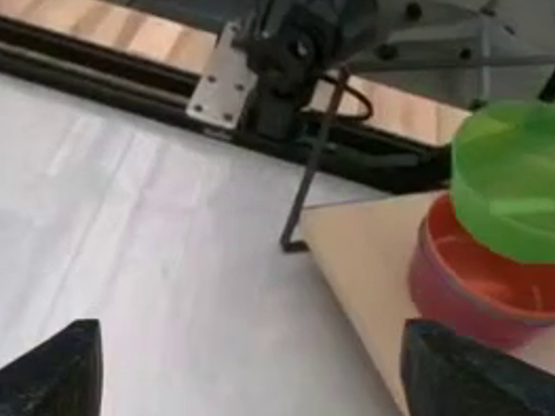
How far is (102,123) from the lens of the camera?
2.187 feet

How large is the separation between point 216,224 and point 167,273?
0.075m

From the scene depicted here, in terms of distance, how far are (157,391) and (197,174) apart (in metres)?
0.240

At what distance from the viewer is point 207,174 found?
2.145 feet

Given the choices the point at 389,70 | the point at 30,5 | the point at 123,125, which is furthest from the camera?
the point at 389,70

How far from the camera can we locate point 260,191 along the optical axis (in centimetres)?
65.6

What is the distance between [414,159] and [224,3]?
1.914 m

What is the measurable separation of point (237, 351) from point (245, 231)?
0.428 ft

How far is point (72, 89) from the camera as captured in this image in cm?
68.4

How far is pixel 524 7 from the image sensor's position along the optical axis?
335.6 cm

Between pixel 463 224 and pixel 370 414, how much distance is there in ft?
0.508

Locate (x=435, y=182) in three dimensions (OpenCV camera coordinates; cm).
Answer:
(15.0, -2.4, 68.6)

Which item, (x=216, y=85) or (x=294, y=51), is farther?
(x=216, y=85)

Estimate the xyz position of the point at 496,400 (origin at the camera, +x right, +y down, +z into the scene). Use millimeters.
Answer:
(25, 22, 82)

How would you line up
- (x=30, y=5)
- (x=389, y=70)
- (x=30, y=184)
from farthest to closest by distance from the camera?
1. (x=389, y=70)
2. (x=30, y=5)
3. (x=30, y=184)

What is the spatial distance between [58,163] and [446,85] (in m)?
2.309

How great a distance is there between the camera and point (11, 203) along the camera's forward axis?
1.831 ft

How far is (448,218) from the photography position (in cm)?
53.1

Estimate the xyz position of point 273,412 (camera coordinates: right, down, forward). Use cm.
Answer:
(-0.4, 14.6, 48.6)

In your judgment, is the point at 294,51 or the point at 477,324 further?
the point at 294,51

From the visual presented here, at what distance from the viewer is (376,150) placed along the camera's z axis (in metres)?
0.729

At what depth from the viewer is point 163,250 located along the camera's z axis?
569 millimetres

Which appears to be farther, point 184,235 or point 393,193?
point 393,193
